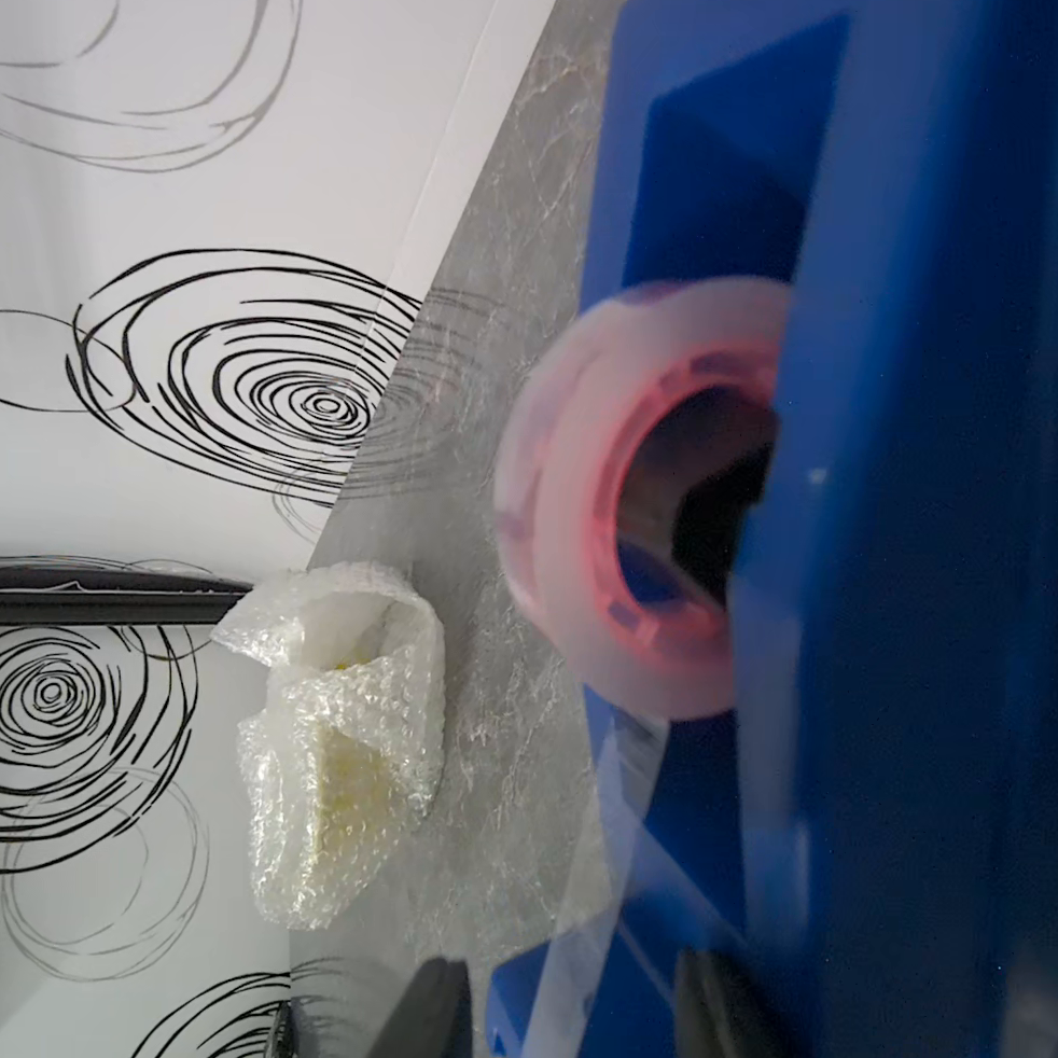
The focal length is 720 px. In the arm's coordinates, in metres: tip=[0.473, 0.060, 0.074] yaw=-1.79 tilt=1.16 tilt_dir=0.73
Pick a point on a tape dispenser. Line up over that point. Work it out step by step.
Tape dispenser: at (1015, 495)
Spot straight below the gripper: (584, 986)
Gap right in the picture ≈ 0.051 m
Gap up in the picture ≈ 0.054 m
Picture right, in the arm's axes = (cos(yaw), sin(yaw)) = (cos(-1.79), sin(-1.79)) = (-0.217, -0.976)
Picture up, in the arm's axes = (-sin(yaw), cos(yaw)) = (0.976, -0.217)
Move = gap right · picture right + gap up · picture up = 0.051 · (-0.217, -0.976) + 0.054 · (0.976, -0.217) = (0.042, -0.061) m
New position = tip + move = (0.473, 0.060) + (0.042, -0.061) = (0.515, -0.001) m
Length of the move = √(0.042² + (-0.061)²) = 0.074 m
Lined up before the move (within 0.02 m)? 0.074 ≥ 0.02, so no
